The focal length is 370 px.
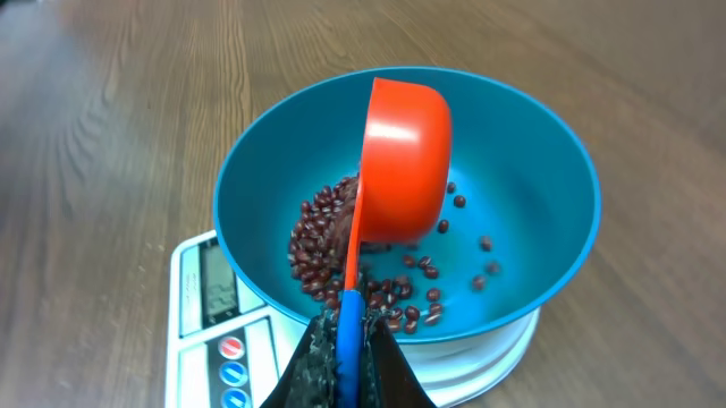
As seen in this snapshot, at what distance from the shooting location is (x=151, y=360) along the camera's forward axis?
220 mm

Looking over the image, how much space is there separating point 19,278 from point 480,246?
1.069 feet

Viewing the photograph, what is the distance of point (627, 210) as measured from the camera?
266 millimetres

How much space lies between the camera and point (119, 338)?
23.1 cm

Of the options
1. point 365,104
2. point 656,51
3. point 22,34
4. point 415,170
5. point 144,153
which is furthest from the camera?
point 22,34

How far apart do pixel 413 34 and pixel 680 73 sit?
0.29m

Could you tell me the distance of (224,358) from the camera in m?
0.20

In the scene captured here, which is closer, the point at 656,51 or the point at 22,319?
the point at 22,319

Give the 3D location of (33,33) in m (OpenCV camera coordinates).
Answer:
(-0.531, -0.275, 0.595)

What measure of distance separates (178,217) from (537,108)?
26.8cm

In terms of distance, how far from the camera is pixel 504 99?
0.653 feet

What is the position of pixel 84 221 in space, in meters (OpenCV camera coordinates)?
(-0.229, 0.016, 0.303)

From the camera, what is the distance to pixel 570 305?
223 millimetres

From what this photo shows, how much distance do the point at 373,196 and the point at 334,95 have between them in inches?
4.81

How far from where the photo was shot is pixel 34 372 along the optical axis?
0.22 metres

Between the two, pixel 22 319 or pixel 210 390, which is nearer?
pixel 210 390

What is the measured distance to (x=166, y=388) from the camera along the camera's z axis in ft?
0.69
